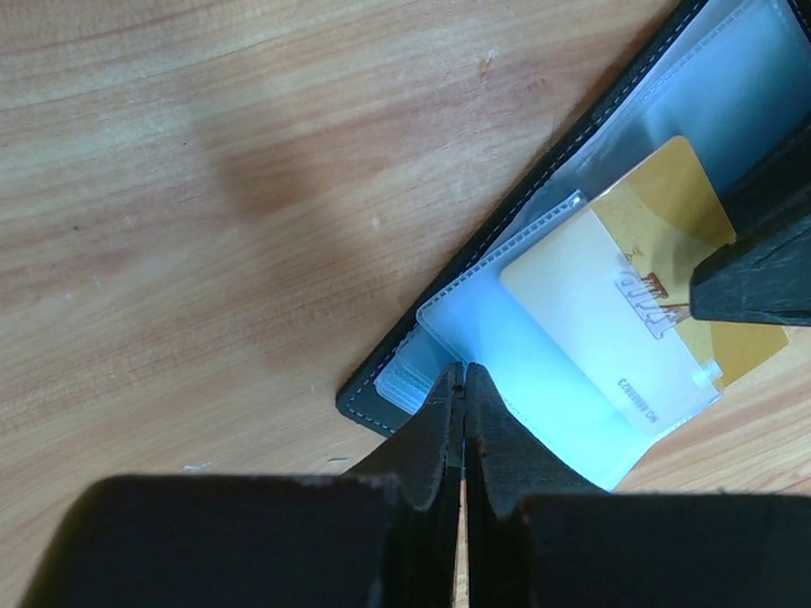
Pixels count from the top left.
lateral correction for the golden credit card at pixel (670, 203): right
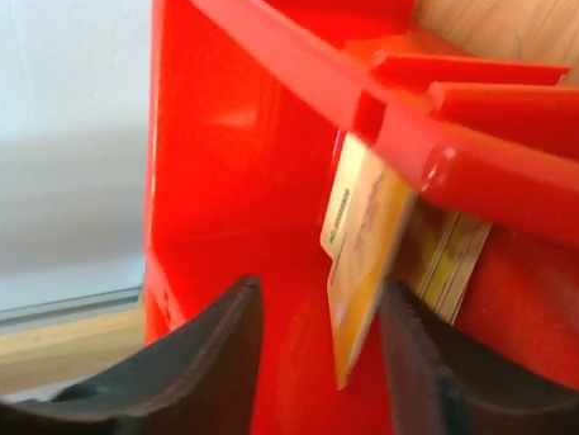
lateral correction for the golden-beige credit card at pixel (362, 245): right
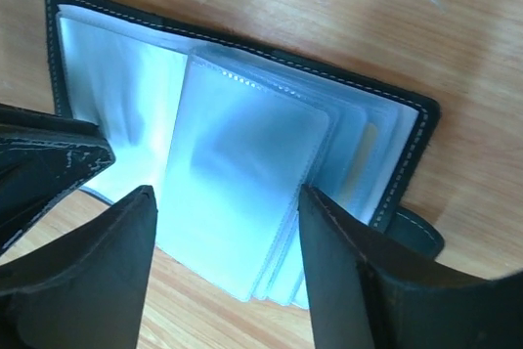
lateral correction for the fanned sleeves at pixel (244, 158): right
